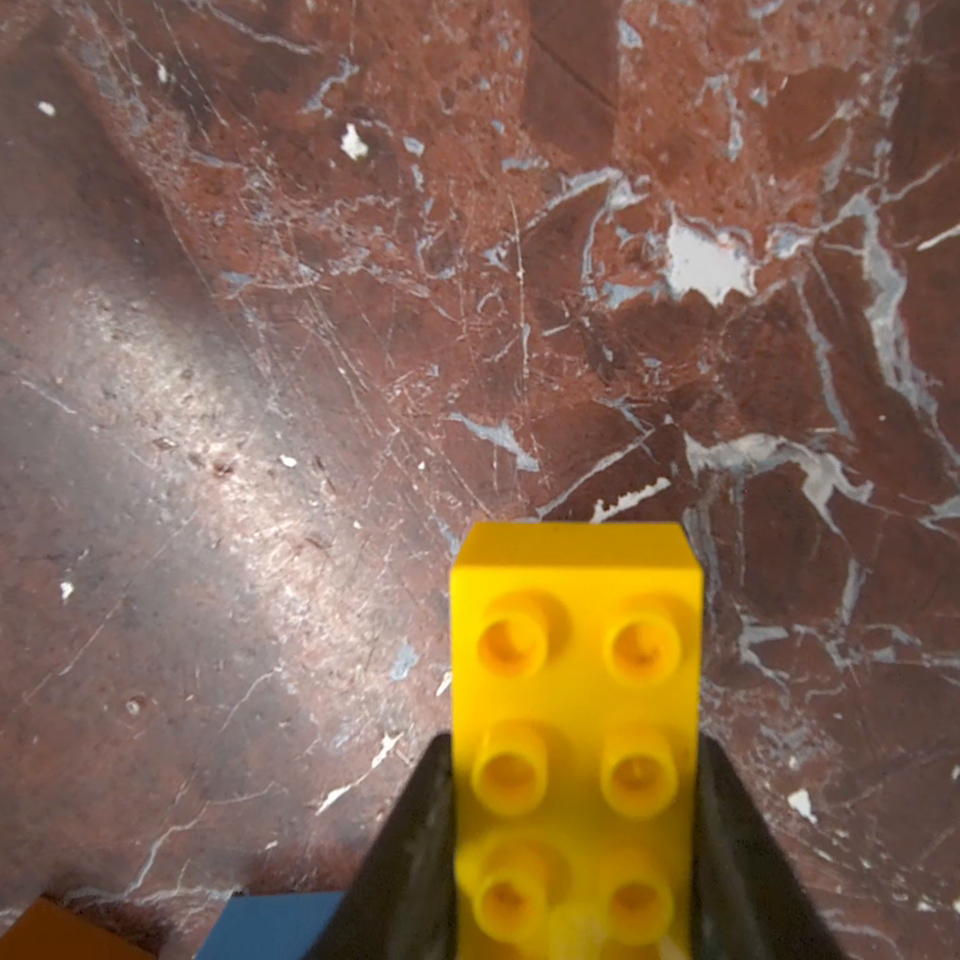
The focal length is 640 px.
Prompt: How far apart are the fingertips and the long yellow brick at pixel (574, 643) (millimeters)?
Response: 25mm

